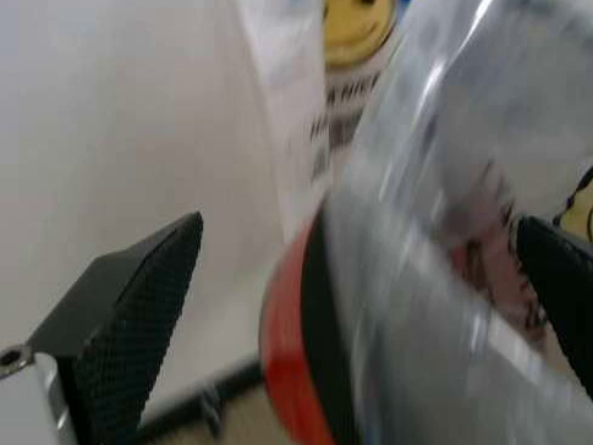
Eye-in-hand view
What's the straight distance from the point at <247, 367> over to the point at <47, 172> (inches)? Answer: roughly 13.5 inches
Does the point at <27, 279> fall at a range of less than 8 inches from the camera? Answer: No
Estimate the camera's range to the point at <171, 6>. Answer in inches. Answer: I'd say 15.8 inches.
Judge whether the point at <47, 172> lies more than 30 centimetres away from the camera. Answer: Yes
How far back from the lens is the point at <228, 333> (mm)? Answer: Somewhere near 594 millimetres.
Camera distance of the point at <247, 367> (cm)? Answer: Close to 63.3 centimetres.
